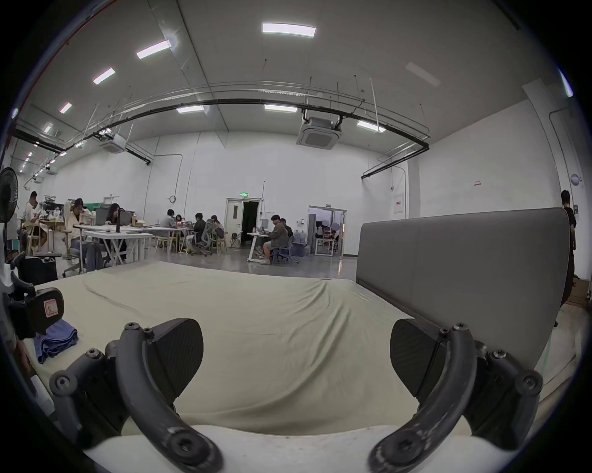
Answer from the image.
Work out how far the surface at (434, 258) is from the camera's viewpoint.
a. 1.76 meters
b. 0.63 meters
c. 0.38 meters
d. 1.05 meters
b.
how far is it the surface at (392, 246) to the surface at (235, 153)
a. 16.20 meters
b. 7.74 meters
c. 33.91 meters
b.
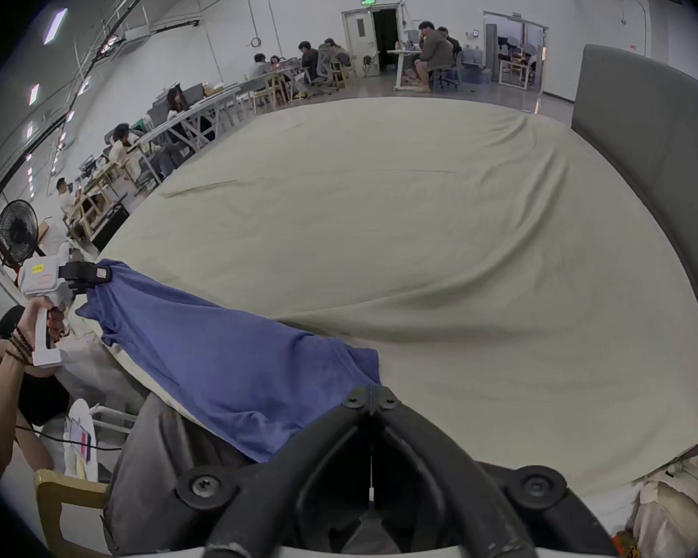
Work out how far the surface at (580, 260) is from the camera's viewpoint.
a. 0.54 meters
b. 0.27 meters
b.
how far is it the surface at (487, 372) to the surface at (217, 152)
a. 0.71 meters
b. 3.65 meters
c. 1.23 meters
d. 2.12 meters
c.
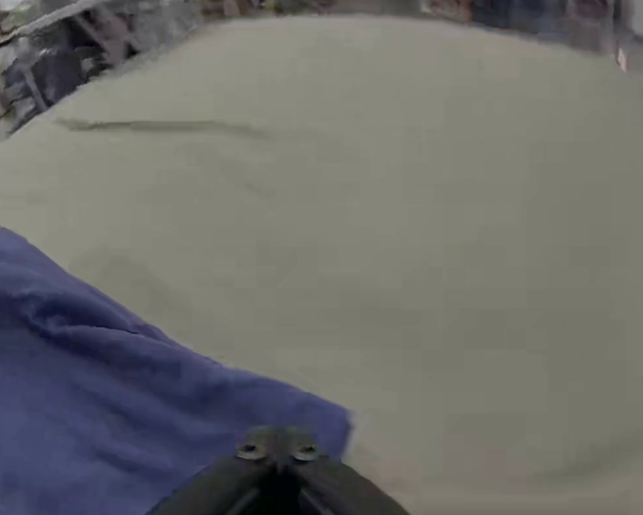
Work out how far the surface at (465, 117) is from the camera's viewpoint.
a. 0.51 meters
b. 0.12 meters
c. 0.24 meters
a.
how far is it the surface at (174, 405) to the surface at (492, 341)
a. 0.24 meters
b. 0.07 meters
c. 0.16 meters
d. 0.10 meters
a.
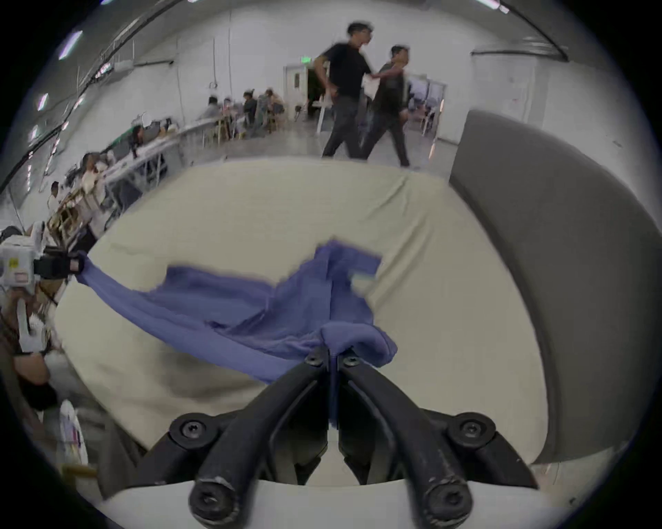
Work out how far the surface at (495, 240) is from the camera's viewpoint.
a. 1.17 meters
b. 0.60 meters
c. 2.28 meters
b.
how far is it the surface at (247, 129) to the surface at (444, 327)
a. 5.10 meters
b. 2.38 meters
a.
